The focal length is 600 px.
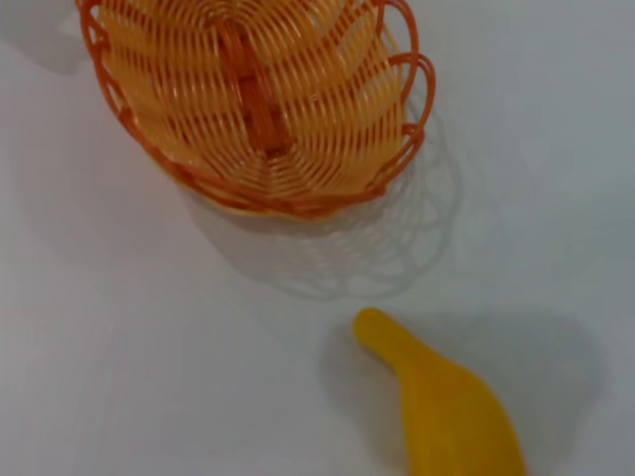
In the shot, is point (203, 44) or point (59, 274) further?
point (203, 44)

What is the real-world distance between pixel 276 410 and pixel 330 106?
0.419ft

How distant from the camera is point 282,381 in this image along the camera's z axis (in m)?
0.21

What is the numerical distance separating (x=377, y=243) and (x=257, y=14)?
126 millimetres

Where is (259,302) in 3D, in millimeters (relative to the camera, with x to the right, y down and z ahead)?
(-24, 24, 226)

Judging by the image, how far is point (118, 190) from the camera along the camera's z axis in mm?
242

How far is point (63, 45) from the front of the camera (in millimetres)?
274

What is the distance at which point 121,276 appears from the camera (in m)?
0.23

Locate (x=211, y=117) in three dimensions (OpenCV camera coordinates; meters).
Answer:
(-0.047, -0.051, 0.254)

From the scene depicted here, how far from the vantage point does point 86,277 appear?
224 millimetres

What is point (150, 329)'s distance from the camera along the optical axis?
217 mm

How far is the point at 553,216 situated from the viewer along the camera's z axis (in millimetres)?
256

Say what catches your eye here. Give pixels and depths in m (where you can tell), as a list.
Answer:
- banana (450, 412)
- basket (252, 100): 0.261 m

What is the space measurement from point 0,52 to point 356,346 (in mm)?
205

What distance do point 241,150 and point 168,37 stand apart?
6.5 cm

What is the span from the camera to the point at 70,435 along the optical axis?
0.651 feet
